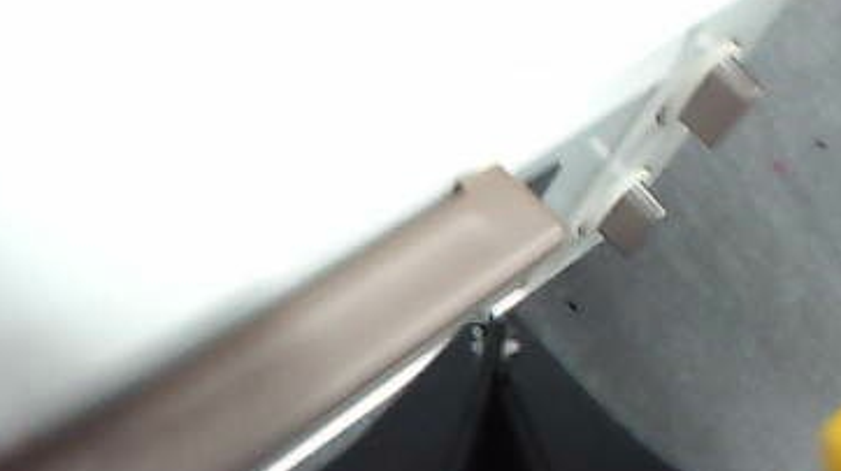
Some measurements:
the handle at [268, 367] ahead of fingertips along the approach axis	3 in
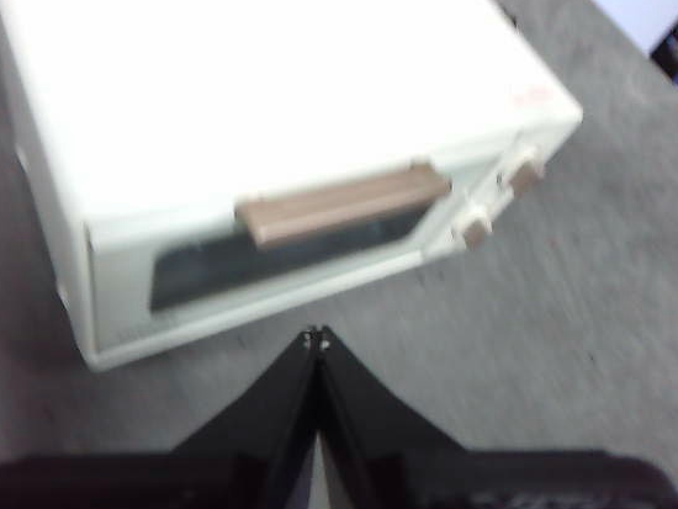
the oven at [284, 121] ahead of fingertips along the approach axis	9 in
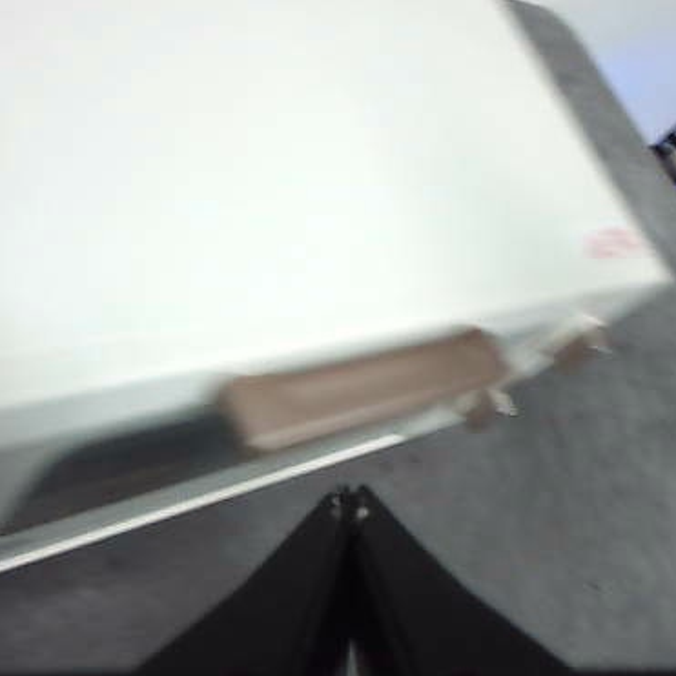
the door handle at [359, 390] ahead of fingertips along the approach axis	6 in
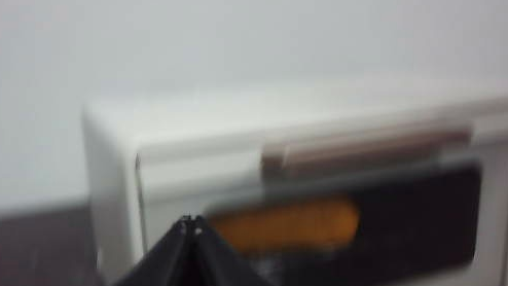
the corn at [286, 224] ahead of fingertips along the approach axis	6 in
